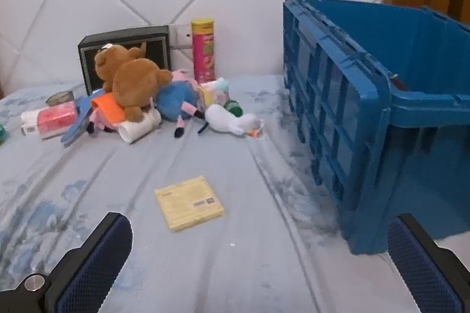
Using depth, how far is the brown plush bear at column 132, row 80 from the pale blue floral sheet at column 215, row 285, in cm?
46.7
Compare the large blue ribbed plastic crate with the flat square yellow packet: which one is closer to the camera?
large blue ribbed plastic crate
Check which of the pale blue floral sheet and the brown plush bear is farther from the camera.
brown plush bear
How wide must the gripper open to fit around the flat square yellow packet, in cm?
9.9
